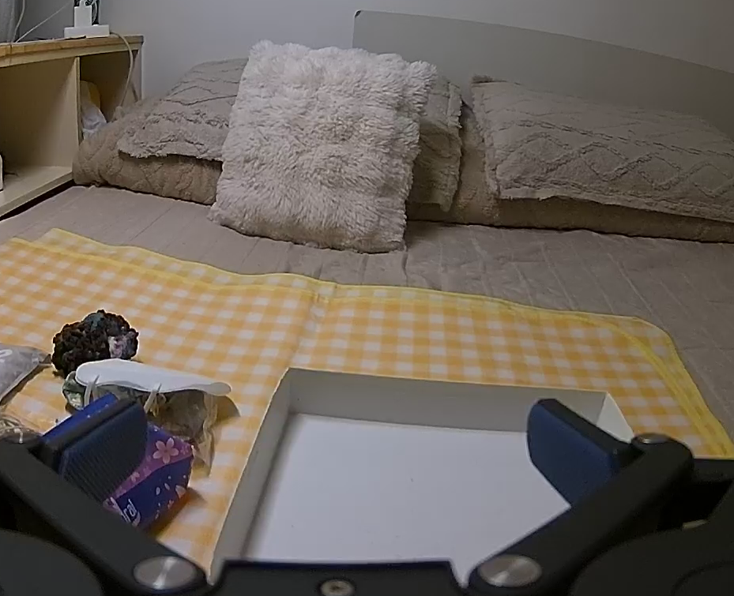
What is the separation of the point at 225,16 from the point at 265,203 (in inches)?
26.65

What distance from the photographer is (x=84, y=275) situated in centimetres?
77.9

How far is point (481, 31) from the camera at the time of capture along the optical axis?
1345 millimetres

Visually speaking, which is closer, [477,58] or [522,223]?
[522,223]

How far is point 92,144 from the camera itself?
3.677 ft

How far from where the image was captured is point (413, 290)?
84.2 cm

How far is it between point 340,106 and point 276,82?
0.138 metres

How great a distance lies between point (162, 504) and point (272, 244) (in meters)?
0.644

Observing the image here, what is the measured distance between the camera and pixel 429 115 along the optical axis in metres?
1.181

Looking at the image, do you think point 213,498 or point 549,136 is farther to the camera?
point 549,136

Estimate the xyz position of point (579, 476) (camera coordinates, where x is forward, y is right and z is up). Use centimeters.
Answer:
(10.6, 4.1, -3.5)

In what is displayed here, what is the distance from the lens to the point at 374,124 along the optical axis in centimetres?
98.4

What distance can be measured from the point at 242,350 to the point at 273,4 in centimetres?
103.8

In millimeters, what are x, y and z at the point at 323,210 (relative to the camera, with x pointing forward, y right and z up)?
(980, -73, 147)

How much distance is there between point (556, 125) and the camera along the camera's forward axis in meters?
1.167

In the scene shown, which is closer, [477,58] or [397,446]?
[397,446]

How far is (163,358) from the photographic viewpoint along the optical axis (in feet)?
2.113

